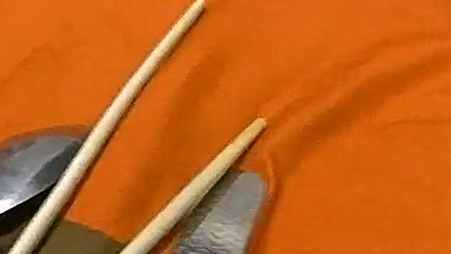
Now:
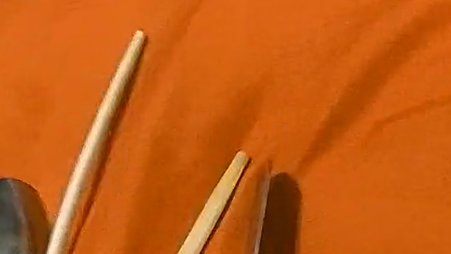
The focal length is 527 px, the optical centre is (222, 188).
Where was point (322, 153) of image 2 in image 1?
[328, 133]
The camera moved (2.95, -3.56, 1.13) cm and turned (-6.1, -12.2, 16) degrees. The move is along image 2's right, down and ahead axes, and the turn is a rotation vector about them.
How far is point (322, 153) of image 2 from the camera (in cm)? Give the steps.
Same point in image 1: (328, 133)
Lens distortion: small
Without the rotation = (328, 133) rotated by (6.1, 12.2, -16) degrees = (424, 24)
Shift in y = 24 − 153 = -129 px
Pixels from centre = 24 − 188 = -164 px
Depth = (focal length × move down − pixels from centre × move ahead) ÷ shift = (527 × (-3.56) − (-164) × 1.13) ÷ (-129) = (-1876.12 − (-185.32)) ÷ (-129) = -1690.8 ÷ (-129) = 13.1 cm
